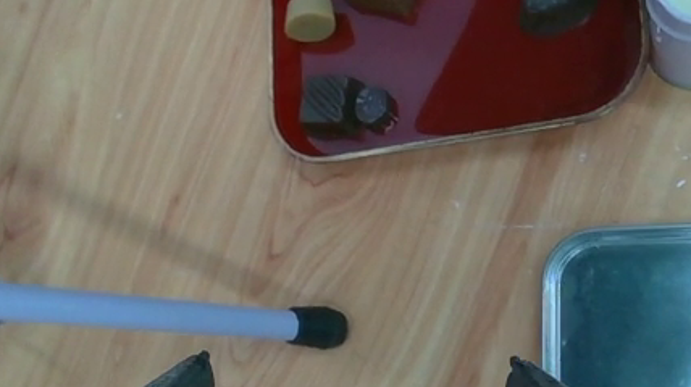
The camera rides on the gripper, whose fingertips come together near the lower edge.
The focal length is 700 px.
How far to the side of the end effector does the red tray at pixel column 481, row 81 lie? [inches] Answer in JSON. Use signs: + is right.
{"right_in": 2.1}
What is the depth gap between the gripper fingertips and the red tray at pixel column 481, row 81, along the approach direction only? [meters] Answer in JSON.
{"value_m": 0.189}
